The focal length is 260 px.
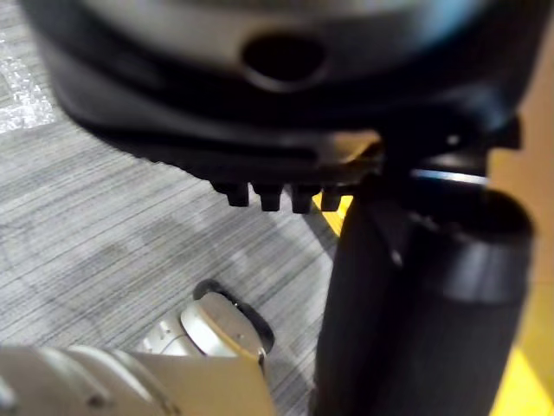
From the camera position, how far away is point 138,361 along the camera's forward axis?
0.136 meters

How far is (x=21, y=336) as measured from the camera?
0.457 meters

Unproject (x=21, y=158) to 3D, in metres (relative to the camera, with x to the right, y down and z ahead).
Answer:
(-0.528, -0.127, 0.503)

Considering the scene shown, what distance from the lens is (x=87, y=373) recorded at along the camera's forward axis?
115mm

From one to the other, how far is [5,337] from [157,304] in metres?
0.256

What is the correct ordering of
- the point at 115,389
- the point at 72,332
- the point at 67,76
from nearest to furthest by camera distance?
1. the point at 67,76
2. the point at 115,389
3. the point at 72,332

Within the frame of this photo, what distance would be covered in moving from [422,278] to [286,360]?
0.627 metres

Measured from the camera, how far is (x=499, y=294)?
3.9cm

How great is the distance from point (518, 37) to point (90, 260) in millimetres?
643

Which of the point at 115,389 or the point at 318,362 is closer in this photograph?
the point at 318,362

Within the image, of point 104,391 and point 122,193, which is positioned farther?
point 122,193

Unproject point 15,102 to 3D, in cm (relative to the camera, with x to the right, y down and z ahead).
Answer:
(-55.6, -24.3, 51.2)

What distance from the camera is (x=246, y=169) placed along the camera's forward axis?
0.205ft

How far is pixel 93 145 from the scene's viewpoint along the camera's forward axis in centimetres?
54.8

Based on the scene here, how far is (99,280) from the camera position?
0.509 metres

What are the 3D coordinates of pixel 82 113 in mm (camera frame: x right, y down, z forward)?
(-39, -21, 49)

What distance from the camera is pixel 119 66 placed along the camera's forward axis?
4.3 cm

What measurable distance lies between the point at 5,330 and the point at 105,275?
182 millimetres

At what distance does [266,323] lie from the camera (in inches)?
22.79

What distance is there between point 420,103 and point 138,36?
50 mm

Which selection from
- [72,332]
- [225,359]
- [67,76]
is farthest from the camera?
[72,332]

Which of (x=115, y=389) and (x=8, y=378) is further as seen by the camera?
(x=115, y=389)

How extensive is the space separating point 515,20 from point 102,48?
0.072 m
